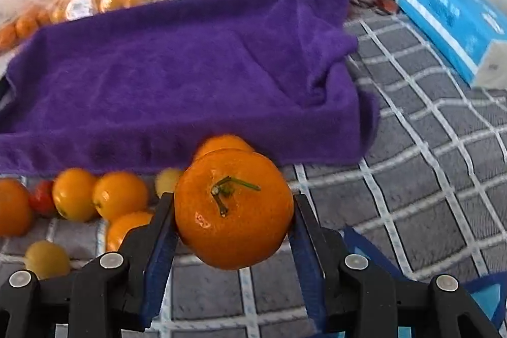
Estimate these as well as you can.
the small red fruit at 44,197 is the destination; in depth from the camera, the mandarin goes farther
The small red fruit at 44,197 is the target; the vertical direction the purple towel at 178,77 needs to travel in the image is down.
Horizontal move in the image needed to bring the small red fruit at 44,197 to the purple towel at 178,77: right.
